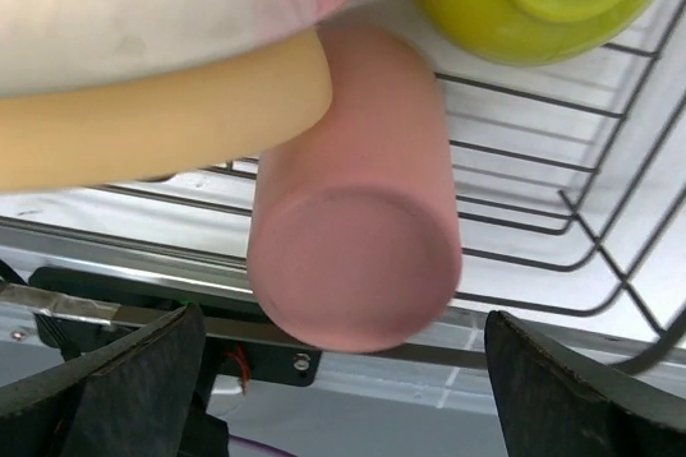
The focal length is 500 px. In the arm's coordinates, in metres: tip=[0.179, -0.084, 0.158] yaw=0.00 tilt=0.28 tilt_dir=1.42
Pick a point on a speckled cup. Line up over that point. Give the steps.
Speckled cup: at (355, 252)
Spot straight below the gripper: (343, 317)
Gap right in the picture ~ 0.004 m
Gap up in the picture ~ 0.025 m
Picture right, in the arm's axes = (cos(yaw), sin(yaw)) = (cos(0.00), sin(0.00)) = (1.000, 0.000)
Picture up, in the arm's axes = (-sin(yaw), cos(yaw)) = (0.000, 1.000)
Move = gap right * picture right + gap up * picture up = 0.004 * (1.000, 0.000) + 0.025 * (0.000, 1.000) = (0.004, 0.025) m
Target = tip + move = (0.179, -0.084) + (0.004, 0.025) = (0.183, -0.059) m
Length of the move = sqrt(0.004**2 + 0.025**2) = 0.025 m
Lined up before the move (within 0.02 m)? 0.025 >= 0.02, so no
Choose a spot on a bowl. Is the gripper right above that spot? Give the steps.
Bowl: at (525, 7)
Spot straight below the gripper: (343, 317)
Gap right in the picture ~ 0.062 m
Gap up in the picture ~ 0.075 m
Picture right, in the arm's axes = (cos(yaw), sin(yaw)) = (cos(0.00), sin(0.00)) = (1.000, 0.000)
Picture up, in the arm's axes = (-sin(yaw), cos(yaw)) = (0.000, 1.000)
Move = gap right * picture right + gap up * picture up = 0.062 * (1.000, 0.000) + 0.075 * (0.000, 1.000) = (0.062, 0.075) m
Target = tip + move = (0.179, -0.084) + (0.062, 0.075) = (0.241, -0.009) m
Length of the move = sqrt(0.062**2 + 0.075**2) = 0.097 m
Lined up (within 0.02 m)? 0.097 >= 0.02, so no
